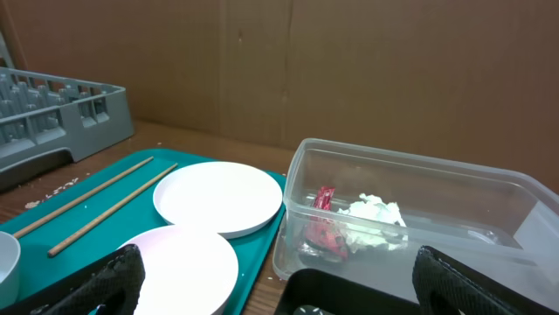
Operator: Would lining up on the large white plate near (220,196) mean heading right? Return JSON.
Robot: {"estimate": false}
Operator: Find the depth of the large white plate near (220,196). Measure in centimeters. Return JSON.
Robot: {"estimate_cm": 43.6}
